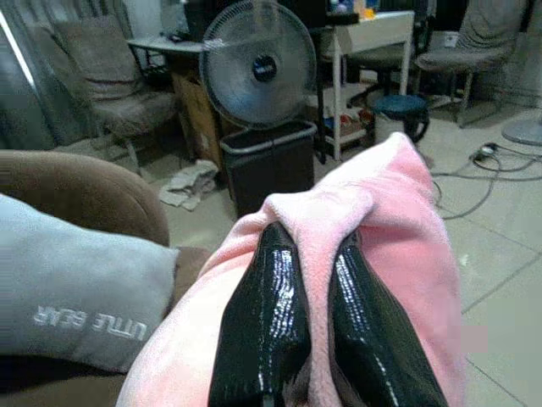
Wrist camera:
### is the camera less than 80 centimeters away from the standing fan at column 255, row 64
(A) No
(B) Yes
(A)

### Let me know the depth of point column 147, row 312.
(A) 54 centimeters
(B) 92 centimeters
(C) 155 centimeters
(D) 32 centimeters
(A)

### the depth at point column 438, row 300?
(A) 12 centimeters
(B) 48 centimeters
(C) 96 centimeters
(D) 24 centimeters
(A)

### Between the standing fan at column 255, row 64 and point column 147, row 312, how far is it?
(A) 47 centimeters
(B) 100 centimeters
(B)

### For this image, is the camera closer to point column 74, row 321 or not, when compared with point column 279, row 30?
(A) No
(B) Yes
(B)

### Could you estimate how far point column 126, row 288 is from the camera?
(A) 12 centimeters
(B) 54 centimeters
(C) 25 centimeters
(B)

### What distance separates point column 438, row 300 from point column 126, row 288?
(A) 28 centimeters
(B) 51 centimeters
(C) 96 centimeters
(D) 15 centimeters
(B)

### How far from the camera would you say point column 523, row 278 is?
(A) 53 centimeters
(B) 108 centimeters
(B)

